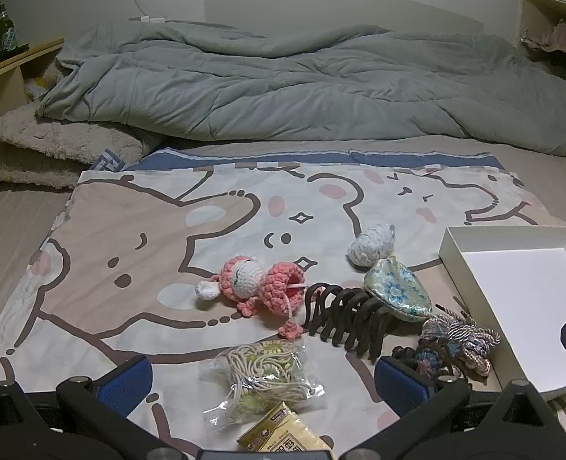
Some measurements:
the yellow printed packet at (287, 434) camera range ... 237 mm
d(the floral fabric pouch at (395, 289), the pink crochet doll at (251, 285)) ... 161 mm
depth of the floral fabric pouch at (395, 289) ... 352 mm
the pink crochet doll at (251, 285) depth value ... 373 mm
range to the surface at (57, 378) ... 290 mm
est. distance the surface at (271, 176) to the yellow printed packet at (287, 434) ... 451 mm
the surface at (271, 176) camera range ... 604 mm
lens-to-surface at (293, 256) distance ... 459 mm
